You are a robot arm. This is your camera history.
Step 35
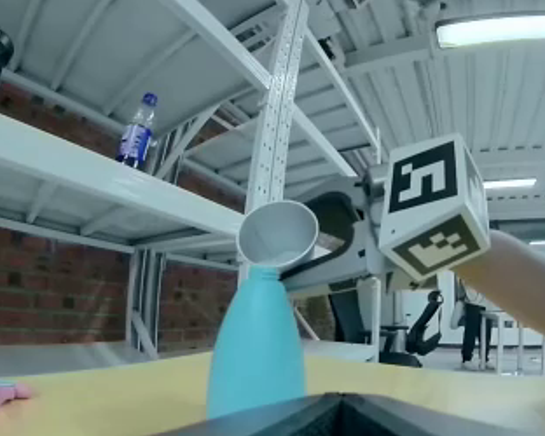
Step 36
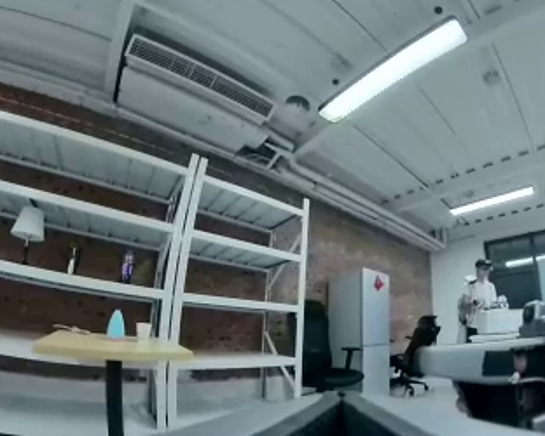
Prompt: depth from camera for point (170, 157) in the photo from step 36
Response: Estimated at 102.7 inches.

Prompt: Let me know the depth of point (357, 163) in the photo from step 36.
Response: 128.5 inches, roughly.

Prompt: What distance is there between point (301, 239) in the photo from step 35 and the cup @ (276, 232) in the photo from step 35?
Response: I get 1.1 inches.

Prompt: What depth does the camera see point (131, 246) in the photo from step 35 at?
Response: Looks like 36.6 inches.

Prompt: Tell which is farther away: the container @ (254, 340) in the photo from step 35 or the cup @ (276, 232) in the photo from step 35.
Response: The cup, I'd say.

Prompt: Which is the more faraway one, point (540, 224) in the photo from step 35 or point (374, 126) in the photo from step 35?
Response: Point (540, 224) in the photo from step 35 is further away.

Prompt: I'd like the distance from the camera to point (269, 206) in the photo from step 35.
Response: Depth: 10.5 inches.

